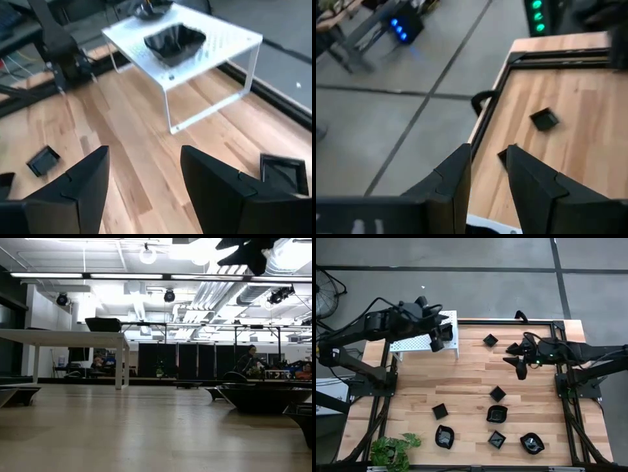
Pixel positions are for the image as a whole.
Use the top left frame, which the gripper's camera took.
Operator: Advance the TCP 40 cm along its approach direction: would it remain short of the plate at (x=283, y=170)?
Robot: No.
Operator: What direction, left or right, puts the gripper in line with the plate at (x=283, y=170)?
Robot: Right.
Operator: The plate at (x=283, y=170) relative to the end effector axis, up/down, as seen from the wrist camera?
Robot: 14.5 cm down.
